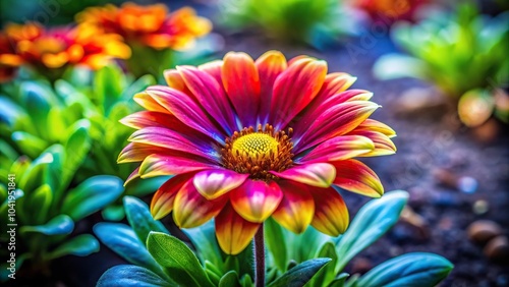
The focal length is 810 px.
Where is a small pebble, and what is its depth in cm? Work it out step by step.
Position in the image: (484, 231)
Edge pixels: (468, 233), (501, 228)
Apparent size = sqrt((501 - 468)^2 + (233 - 228)^2) = 33 px
Physical size ≈ 1.4 cm
Distance from the camera = focal length * physical size / apparent size = 810 * 1.4 / 33 = 34.4 cm
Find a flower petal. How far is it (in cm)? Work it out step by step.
Position in the image: (172, 141)
Edge pixels: (134, 131), (218, 155)
Apparent size = sqrt((218 - 134)^2 + (155 - 131)^2) = 87 px
Physical size ≈ 2.5 cm
Distance from the camera = focal length * physical size / apparent size = 810 * 2.5 / 87 = 23.3 cm
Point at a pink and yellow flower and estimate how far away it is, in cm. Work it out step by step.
Position in the image: (257, 145)
Edge pixels: (126, 147), (393, 145)
Apparent size = sqrt((393 - 126)^2 + (147 - 145)^2) = 267 px
Physical size ≈ 8.0 cm
Distance from the camera = focal length * physical size / apparent size = 810 * 8.0 / 267 = 24.3 cm
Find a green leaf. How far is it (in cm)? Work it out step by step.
Position in the image: (370, 225)
Edge pixels: (336, 272), (403, 191)
Apparent size = sqrt((403 - 336)^2 + (272 - 191)^2) = 105 px
Physical size ≈ 3.6 cm
Distance from the camera = focal length * physical size / apparent size = 810 * 3.6 / 105 = 27.8 cm
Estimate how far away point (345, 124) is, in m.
0.234
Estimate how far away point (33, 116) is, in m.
0.325
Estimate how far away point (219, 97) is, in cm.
26.3
